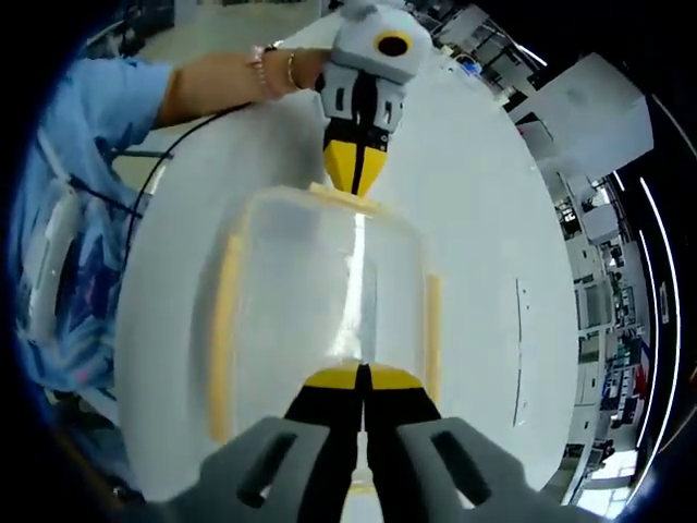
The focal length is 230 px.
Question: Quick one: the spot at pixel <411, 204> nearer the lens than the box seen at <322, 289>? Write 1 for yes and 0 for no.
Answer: 0

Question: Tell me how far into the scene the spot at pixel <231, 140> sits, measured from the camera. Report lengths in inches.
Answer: From where the picture was taken, the spot at pixel <231, 140> is about 8.2 inches away.

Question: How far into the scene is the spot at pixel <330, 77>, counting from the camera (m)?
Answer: The depth of the spot at pixel <330, 77> is 0.144 meters.

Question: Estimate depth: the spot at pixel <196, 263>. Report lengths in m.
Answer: The spot at pixel <196, 263> lies at roughly 0.165 meters from the camera.

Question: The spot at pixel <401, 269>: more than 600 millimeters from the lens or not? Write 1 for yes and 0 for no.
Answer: 0

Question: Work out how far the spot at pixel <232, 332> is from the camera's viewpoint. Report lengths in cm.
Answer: From where the picture was taken, the spot at pixel <232, 332> is about 16.4 centimeters away.

